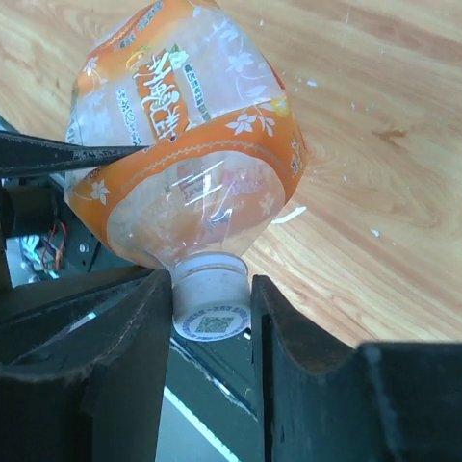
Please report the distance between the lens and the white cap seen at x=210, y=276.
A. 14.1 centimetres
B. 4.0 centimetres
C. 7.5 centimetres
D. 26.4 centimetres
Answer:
A
